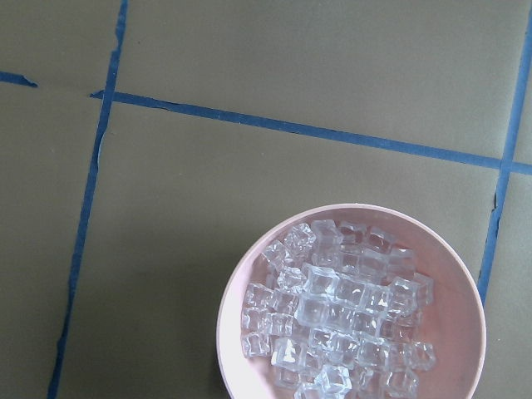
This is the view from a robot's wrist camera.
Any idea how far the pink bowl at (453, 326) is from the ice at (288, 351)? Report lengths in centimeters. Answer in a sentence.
distance from the pink bowl at (453, 326) to the ice at (288, 351) is roughly 13.9 cm
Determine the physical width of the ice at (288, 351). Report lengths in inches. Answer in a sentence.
The true width of the ice at (288, 351) is 1.1 in.
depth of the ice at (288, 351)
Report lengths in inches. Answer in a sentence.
In camera coordinates, the ice at (288, 351) has a depth of 13.2 in.
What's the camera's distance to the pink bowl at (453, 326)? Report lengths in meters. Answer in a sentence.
The z-distance from the camera to the pink bowl at (453, 326) is 0.317 m.
